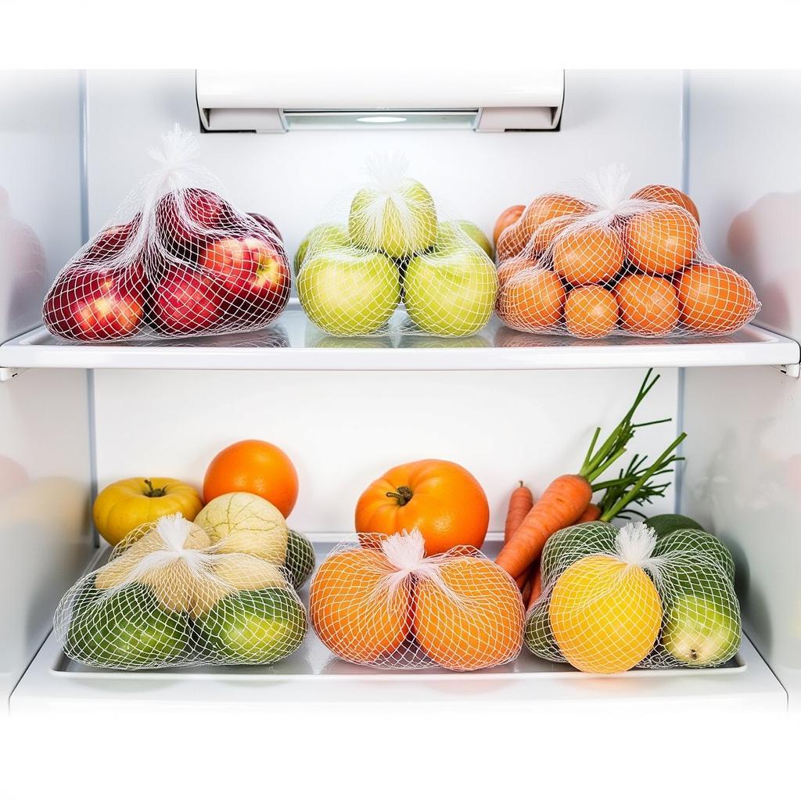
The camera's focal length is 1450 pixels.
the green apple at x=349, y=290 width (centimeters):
7.5
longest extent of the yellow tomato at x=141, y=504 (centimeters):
8.9
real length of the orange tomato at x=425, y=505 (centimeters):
10.6
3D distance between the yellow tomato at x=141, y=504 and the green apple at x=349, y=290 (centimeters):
28.5
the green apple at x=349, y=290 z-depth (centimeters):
106.4
